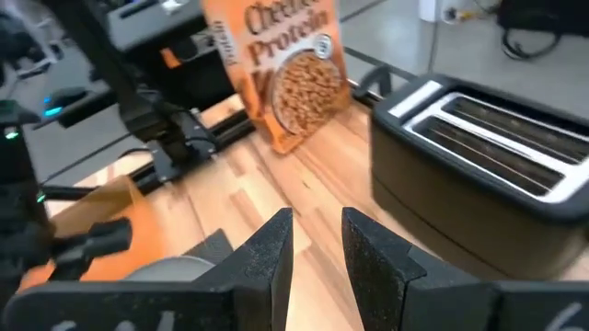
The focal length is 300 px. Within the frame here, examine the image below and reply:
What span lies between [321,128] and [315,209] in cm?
19.2

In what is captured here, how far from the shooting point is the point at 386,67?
2.012 feet

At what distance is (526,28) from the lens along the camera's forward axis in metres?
1.905

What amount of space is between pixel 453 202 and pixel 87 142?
298.3cm

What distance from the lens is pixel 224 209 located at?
521 millimetres

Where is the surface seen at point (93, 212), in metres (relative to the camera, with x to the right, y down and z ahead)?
(-0.373, 0.085, 0.557)

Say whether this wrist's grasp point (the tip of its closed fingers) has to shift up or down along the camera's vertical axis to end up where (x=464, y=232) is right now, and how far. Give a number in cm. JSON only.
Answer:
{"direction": "down", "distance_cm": 4.7}

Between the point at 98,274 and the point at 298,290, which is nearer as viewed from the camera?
the point at 298,290

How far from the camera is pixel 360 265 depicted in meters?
0.085

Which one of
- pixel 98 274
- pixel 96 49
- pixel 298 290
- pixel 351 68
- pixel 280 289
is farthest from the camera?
pixel 351 68

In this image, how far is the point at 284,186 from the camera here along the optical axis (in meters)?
0.518

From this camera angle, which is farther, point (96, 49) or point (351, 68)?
point (351, 68)

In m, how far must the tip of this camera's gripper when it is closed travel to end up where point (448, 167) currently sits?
0.212

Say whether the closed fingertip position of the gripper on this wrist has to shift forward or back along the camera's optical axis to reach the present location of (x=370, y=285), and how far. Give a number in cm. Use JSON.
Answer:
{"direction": "back", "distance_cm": 3.2}

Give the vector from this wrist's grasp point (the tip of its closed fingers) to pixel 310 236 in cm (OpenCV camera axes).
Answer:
(1.7, 8.2, 32.9)

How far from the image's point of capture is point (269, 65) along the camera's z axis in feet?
1.571

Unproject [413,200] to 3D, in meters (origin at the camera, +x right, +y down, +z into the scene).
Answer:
(0.142, 0.039, 0.348)

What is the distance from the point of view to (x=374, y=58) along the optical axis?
2.281 m

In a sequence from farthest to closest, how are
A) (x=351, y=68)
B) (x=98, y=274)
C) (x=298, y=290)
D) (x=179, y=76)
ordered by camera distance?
(x=351, y=68) > (x=179, y=76) > (x=98, y=274) > (x=298, y=290)

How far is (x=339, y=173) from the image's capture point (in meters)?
0.503

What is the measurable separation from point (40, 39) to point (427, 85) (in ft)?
13.790

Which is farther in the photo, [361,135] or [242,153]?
[242,153]

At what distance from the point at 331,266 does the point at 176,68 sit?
1333 mm

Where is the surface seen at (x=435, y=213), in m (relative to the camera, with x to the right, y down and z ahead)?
(0.157, 0.050, 0.325)

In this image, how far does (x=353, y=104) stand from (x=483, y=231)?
0.392 m

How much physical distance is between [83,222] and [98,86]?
0.544 m

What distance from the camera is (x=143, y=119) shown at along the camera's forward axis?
0.515 meters
